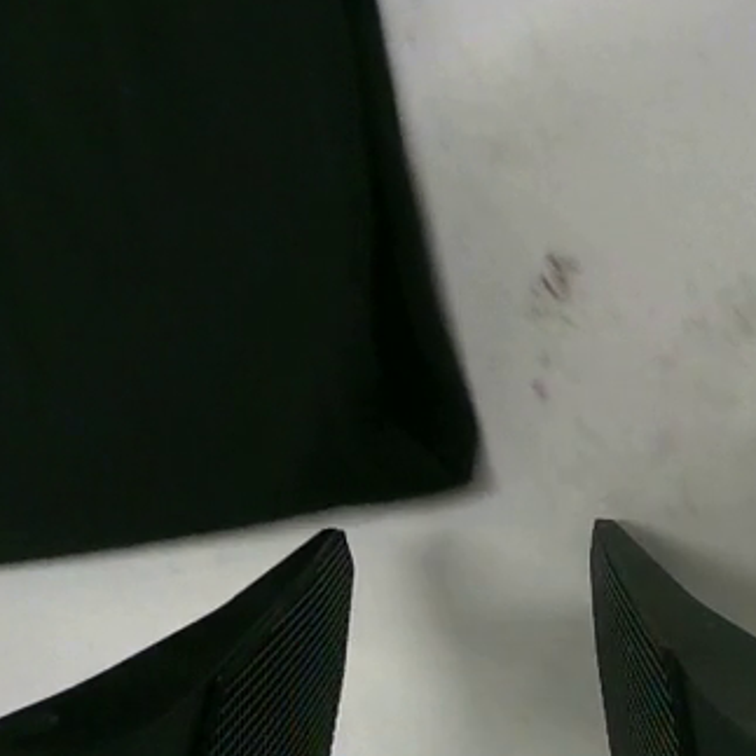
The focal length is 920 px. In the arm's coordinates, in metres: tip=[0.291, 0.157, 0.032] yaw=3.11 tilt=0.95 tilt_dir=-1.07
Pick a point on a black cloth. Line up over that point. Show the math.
Black cloth: at (92, 286)
Going straight down, the gripper lands at: (518, 529)
Error right in the picture ≈ -0.118 m
Error up in the picture ≈ 0.046 m
Picture right, in the arm's axes = (cos(yaw), sin(yaw)) = (cos(3.11), sin(3.11)) = (-1.000, 0.032)
Picture up, in the arm's axes = (-sin(yaw), cos(yaw)) = (-0.032, -1.000)
Move = error right · picture right + error up · picture up = -0.118 · (-1.000, 0.032) + 0.046 · (-0.032, -1.000) = (0.117, -0.050) m
Goal = tip + move = (0.291, 0.157) + (0.117, -0.050) = (0.408, 0.107) m
Distance to move = √(0.117² + (-0.050)²) = 0.127 m
Already lined up (within 0.02 m)? 0.127 ≥ 0.02, so no
